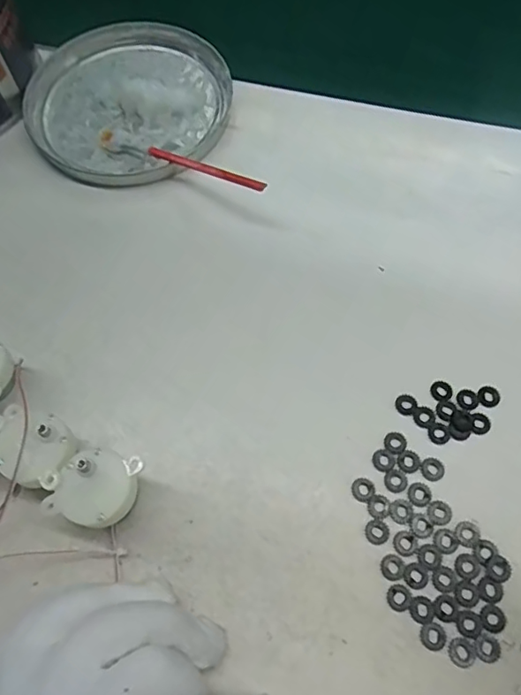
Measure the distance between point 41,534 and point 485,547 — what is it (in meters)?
0.195

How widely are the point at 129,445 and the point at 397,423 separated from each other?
129mm

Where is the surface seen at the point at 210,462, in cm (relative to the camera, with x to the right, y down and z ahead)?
(-2.4, 5.4, 25.7)

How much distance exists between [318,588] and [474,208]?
224 millimetres

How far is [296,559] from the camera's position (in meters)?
0.239

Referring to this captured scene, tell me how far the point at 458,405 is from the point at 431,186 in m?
0.137

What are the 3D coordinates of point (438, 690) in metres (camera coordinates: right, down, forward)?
(0.071, 0.136, 0.216)

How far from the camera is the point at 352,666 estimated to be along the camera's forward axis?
0.220 meters

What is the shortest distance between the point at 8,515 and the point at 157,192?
19.4cm

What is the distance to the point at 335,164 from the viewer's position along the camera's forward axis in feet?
1.080

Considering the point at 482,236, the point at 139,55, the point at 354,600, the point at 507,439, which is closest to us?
the point at 354,600

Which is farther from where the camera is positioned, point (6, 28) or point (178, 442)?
point (6, 28)

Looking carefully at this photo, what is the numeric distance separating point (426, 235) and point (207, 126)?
0.512 ft

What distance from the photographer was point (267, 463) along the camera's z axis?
25.5 cm

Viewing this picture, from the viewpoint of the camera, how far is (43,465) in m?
0.232

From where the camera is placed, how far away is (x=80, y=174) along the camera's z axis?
333 mm

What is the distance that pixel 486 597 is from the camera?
22.9 cm

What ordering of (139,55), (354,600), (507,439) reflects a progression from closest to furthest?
1. (354,600)
2. (507,439)
3. (139,55)

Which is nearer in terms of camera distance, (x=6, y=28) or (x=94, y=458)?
(x=94, y=458)

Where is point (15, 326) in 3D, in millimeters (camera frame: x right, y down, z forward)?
(-127, -11, 282)

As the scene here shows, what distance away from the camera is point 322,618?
0.228m

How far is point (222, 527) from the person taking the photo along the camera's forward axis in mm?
245

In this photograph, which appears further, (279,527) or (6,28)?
(6,28)
